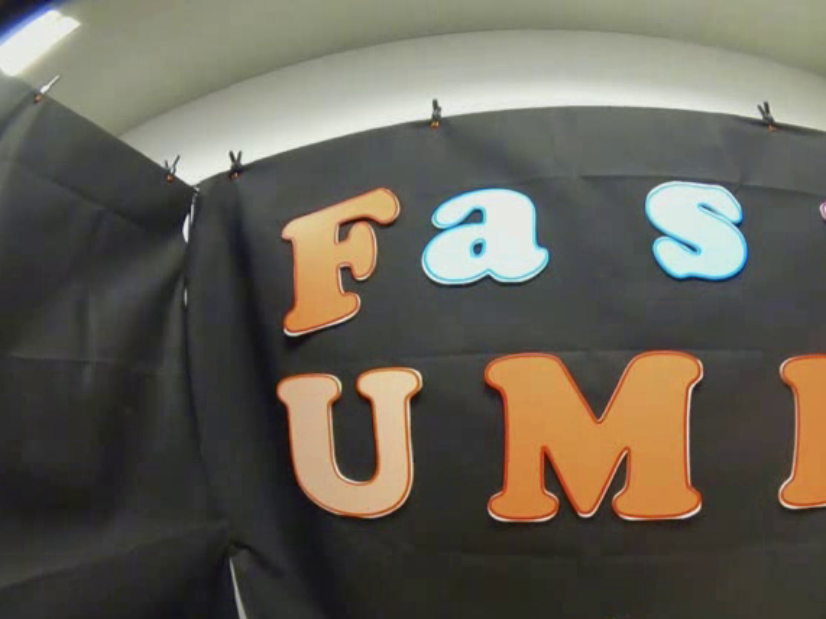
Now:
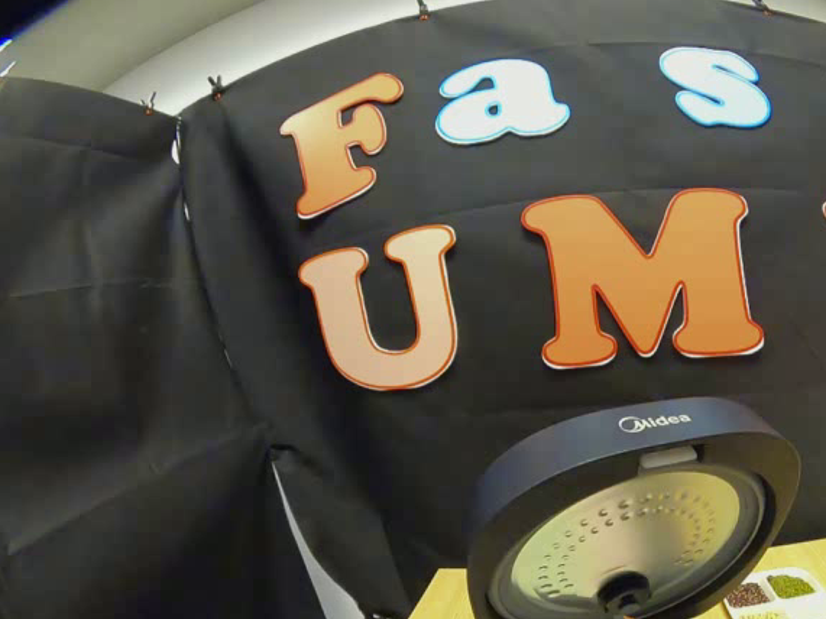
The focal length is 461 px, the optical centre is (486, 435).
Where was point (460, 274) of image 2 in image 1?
[422, 418]
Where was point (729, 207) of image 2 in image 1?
[685, 372]
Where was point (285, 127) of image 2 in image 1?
[287, 231]
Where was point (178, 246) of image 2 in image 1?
[172, 333]
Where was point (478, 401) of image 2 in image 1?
[425, 537]
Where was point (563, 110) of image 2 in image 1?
[542, 256]
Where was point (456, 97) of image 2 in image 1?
[446, 228]
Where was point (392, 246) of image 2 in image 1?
[364, 382]
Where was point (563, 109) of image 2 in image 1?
[542, 254]
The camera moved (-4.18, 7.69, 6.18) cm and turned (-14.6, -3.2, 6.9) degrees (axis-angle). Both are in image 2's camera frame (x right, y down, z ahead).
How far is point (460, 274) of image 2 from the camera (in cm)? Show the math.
Match in image 1: (422, 418)
Lens distortion: too large to triangulate
Depth ≈ 75.3 cm
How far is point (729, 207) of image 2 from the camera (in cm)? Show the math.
Match in image 1: (685, 372)
Lens distortion: too large to triangulate
Depth ≈ 59.5 cm
